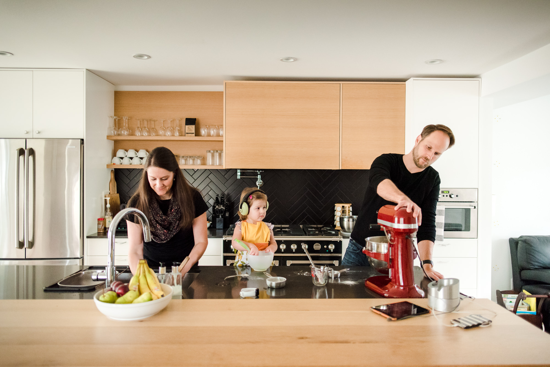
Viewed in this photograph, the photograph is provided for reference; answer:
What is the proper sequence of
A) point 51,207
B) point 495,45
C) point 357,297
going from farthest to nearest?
point 51,207 → point 495,45 → point 357,297

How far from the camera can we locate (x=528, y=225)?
4141 millimetres

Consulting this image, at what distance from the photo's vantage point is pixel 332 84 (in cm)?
344

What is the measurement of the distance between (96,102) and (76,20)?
1.33 metres

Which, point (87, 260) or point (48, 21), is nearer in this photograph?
point (48, 21)

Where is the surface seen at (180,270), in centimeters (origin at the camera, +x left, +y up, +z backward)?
(41, -38, -147)

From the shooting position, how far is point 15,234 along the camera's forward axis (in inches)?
120

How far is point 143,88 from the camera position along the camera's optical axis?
3791mm

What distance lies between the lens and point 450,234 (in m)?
3.30

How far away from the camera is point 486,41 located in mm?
2490

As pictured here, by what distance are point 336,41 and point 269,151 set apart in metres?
1.30

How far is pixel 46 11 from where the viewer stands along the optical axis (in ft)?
6.81

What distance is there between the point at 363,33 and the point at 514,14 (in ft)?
2.95

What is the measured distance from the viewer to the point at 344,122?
3.46m

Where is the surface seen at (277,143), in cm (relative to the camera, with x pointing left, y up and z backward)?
(-3, 41, -346)

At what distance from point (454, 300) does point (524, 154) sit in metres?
3.90

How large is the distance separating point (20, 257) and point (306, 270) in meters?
2.74

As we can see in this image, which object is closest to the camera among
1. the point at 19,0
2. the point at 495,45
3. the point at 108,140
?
the point at 19,0

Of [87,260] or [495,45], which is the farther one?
[87,260]

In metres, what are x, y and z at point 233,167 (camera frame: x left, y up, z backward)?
(0.42, 0.17, -3.46)

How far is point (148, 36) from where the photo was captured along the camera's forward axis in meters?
2.43

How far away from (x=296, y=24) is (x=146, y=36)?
1.07 metres

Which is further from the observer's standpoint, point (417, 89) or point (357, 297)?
point (417, 89)
